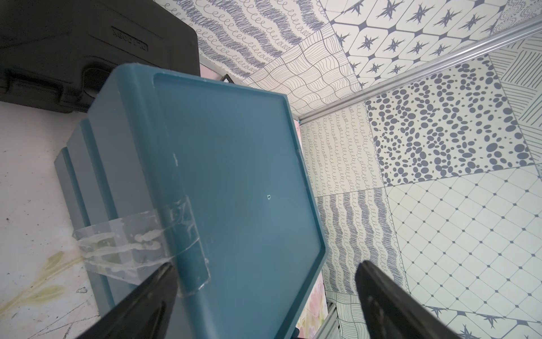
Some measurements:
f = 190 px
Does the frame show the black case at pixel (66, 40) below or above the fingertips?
above
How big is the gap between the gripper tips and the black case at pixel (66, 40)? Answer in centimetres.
30.3
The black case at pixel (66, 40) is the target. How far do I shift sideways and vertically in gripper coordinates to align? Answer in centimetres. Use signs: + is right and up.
(-21.9, 10.8)
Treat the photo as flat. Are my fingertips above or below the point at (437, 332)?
above
